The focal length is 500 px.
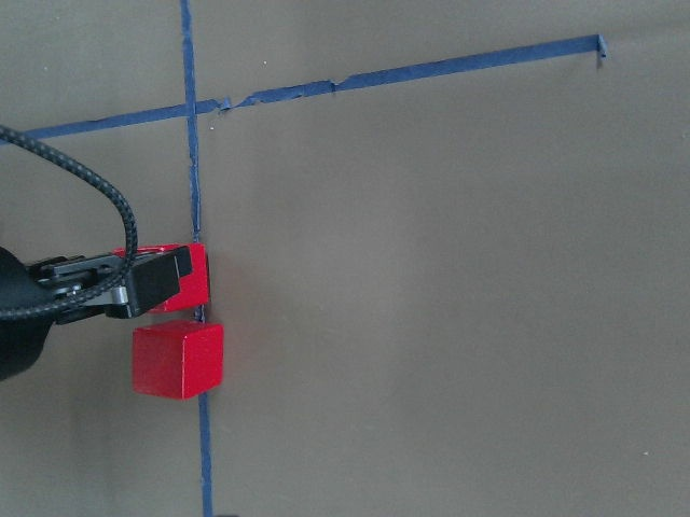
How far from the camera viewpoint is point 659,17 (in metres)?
0.304

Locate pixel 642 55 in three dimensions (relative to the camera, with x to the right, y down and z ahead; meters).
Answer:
(0.183, -0.125, 0.307)

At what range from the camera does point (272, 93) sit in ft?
1.287

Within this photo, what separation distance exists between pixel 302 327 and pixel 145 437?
187 millimetres

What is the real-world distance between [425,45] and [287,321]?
0.751ft

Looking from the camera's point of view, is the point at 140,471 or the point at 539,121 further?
the point at 140,471

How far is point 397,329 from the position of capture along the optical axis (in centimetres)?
36.4

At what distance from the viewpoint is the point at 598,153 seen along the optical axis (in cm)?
31.7

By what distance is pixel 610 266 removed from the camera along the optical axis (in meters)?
0.316

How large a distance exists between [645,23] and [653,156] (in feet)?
0.272

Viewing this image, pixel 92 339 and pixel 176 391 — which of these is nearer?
pixel 176 391

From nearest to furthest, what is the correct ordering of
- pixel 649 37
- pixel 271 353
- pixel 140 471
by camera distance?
pixel 649 37
pixel 271 353
pixel 140 471

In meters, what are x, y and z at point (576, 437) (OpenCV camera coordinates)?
(0.150, 0.119, 0.326)

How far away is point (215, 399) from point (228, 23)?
1.016 feet

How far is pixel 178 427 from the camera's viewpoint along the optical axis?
1.414 feet

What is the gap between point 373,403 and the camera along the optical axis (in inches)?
14.64

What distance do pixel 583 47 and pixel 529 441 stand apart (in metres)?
0.260

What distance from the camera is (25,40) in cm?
48.0

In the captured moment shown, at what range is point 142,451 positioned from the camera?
1.459 ft

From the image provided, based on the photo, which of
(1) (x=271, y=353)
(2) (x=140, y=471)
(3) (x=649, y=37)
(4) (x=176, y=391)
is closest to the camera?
(3) (x=649, y=37)

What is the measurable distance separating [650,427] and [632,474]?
3.3cm

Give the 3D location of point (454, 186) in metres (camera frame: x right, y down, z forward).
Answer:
(0.075, -0.049, 0.348)
